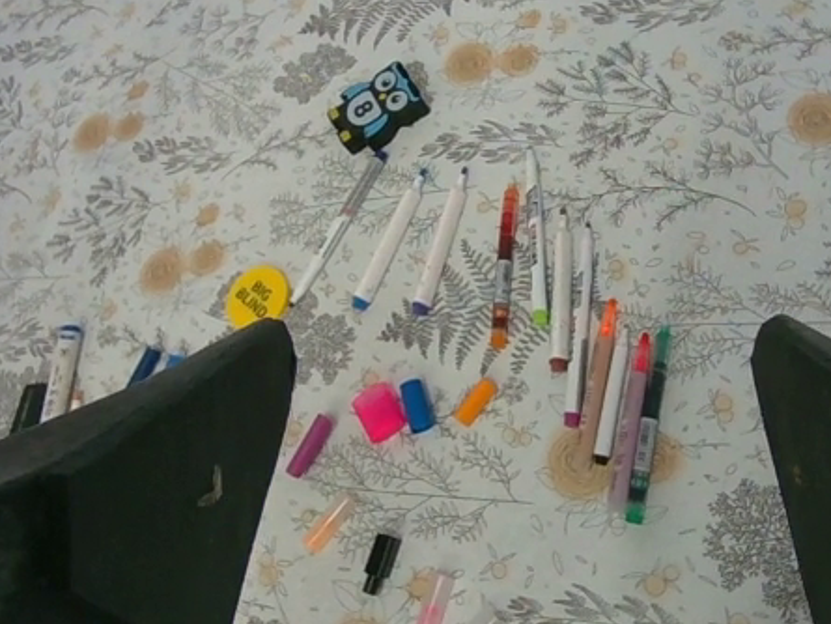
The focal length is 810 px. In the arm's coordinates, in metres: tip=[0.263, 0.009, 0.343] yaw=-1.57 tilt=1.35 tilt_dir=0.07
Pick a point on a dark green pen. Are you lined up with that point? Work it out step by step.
Dark green pen: pixel (665, 335)
Spot straight below the gripper: (708, 531)
Gap right in the picture ≈ -0.014 m
Gap up in the picture ≈ 0.113 m
Picture right, in the arm's axes = (cos(yaw), sin(yaw)) = (cos(-1.57), sin(-1.57)) = (0.001, -1.000)
Picture up, in the arm's axes = (-sin(yaw), cos(yaw)) = (1.000, 0.001)
Move = gap right * picture right + gap up * picture up = -0.014 * (0.001, -1.000) + 0.113 * (1.000, 0.001) = (0.113, 0.014) m
New position = tip + move = (0.263, 0.009) + (0.113, 0.014) = (0.376, 0.023) m
Distance to move = sqrt(0.113^2 + 0.014^2) = 0.114 m
Lined up (within 0.02 m)? 0.114 >= 0.02, so no
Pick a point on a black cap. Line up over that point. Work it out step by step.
Black cap: pixel (383, 550)
Spot straight below the gripper: (708, 531)
Gap right in the picture ≈ -0.188 m
Gap up in the picture ≈ -0.005 m
Picture right, in the arm's axes = (cos(yaw), sin(yaw)) = (cos(-1.57), sin(-1.57)) = (0.001, -1.000)
Picture up, in the arm's axes = (-sin(yaw), cos(yaw)) = (1.000, 0.001)
Move = gap right * picture right + gap up * picture up = -0.188 * (0.001, -1.000) + (-0.005) * (1.000, 0.001) = (-0.005, 0.188) m
New position = tip + move = (0.263, 0.009) + (-0.005, 0.188) = (0.258, 0.197) m
Distance to move = sqrt((-0.005)^2 + 0.188^2) = 0.188 m
Lined up already (within 0.02 m)? 0.188 >= 0.02, so no
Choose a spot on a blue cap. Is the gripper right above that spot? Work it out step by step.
Blue cap: pixel (417, 402)
Spot straight below the gripper: (708, 531)
Gap right in the picture ≈ -0.170 m
Gap up in the picture ≈ 0.081 m
Picture right, in the arm's axes = (cos(yaw), sin(yaw)) = (cos(-1.57), sin(-1.57)) = (0.001, -1.000)
Picture up, in the arm's axes = (-sin(yaw), cos(yaw)) = (1.000, 0.001)
Move = gap right * picture right + gap up * picture up = -0.170 * (0.001, -1.000) + 0.081 * (1.000, 0.001) = (0.081, 0.170) m
New position = tip + move = (0.263, 0.009) + (0.081, 0.170) = (0.344, 0.179) m
Distance to move = sqrt(0.081^2 + 0.170^2) = 0.188 m
Lined up (within 0.02 m)? 0.188 >= 0.02, so no
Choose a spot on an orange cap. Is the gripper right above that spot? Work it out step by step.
Orange cap: pixel (482, 391)
Spot straight below the gripper: (708, 531)
Gap right in the picture ≈ -0.129 m
Gap up in the picture ≈ 0.086 m
Picture right, in the arm's axes = (cos(yaw), sin(yaw)) = (cos(-1.57), sin(-1.57)) = (0.001, -1.000)
Picture up, in the arm's axes = (-sin(yaw), cos(yaw)) = (1.000, 0.001)
Move = gap right * picture right + gap up * picture up = -0.129 * (0.001, -1.000) + 0.086 * (1.000, 0.001) = (0.086, 0.129) m
New position = tip + move = (0.263, 0.009) + (0.086, 0.129) = (0.349, 0.138) m
Distance to move = sqrt(0.086^2 + 0.129^2) = 0.155 m
Lined up (within 0.02 m)? 0.155 >= 0.02, so no
